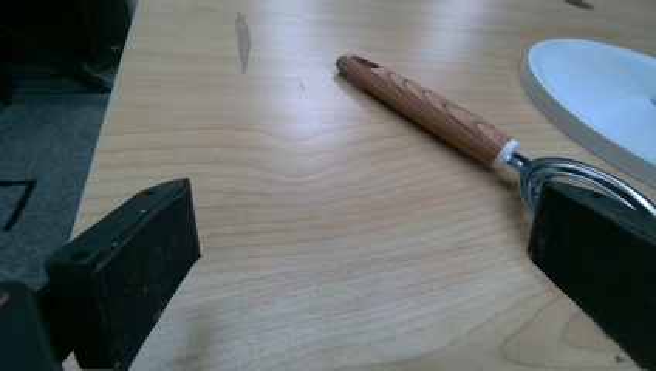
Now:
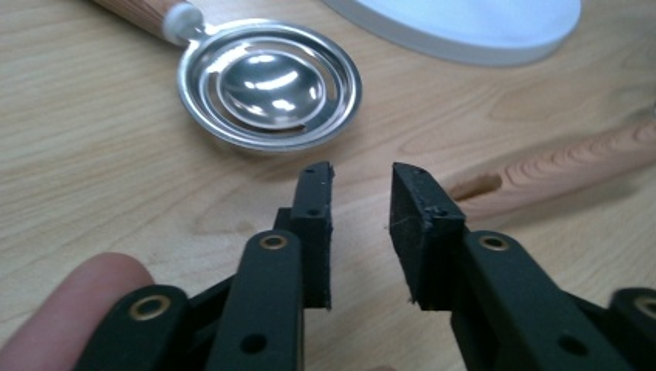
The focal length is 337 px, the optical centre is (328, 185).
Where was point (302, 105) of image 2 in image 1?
hidden
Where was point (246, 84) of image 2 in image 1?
hidden
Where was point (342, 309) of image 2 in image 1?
out of view
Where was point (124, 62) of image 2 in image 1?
[452, 175]
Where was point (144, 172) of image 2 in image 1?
[503, 276]
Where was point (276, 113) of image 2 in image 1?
hidden
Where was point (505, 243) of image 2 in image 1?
on the gripper
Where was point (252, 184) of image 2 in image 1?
hidden
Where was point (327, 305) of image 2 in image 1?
out of view
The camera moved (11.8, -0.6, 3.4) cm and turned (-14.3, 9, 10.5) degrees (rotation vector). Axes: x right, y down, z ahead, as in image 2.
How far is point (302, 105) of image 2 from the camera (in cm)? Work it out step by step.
In image 1: hidden, so can't triangulate
Depth by eye ≈ 13.5 cm
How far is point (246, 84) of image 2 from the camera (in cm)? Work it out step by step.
In image 1: hidden, so can't triangulate
Depth by eye ≈ 13.4 cm
